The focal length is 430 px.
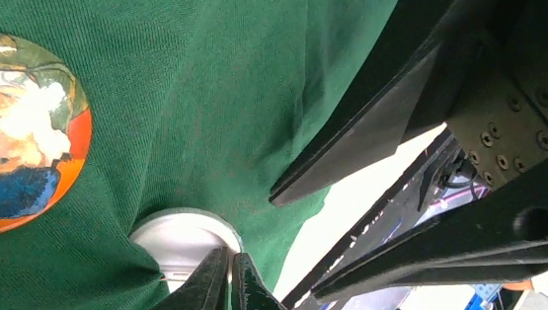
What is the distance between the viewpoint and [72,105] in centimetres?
9.6

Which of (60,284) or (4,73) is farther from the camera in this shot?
(60,284)

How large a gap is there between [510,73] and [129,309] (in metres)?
0.144

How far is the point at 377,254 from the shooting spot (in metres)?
0.134

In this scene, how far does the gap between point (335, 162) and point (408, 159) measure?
25.3 cm

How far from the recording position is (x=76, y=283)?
0.392 ft

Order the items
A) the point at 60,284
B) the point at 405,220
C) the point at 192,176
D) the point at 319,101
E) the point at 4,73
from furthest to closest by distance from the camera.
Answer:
the point at 405,220
the point at 319,101
the point at 192,176
the point at 60,284
the point at 4,73

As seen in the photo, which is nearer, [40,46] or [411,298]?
[40,46]

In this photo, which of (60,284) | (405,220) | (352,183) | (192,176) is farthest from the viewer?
(405,220)

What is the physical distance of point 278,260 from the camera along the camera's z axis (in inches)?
9.03

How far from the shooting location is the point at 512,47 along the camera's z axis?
0.418ft

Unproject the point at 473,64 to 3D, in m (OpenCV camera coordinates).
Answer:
(0.065, -0.029, 0.145)

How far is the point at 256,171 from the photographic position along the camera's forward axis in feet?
0.583

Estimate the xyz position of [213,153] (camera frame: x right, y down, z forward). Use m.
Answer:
(-0.021, 0.000, 0.151)

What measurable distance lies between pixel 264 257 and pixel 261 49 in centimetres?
11.1

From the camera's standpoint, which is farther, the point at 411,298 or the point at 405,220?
the point at 411,298

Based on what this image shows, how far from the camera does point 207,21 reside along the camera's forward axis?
12.2cm

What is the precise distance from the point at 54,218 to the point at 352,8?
138mm

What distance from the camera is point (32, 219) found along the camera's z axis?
10.3 centimetres

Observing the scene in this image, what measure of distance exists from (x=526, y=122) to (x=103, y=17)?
123 millimetres

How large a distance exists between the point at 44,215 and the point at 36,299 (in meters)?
0.026

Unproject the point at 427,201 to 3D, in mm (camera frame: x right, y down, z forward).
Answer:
(174, 54, 492)

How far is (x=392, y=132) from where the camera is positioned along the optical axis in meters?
0.157
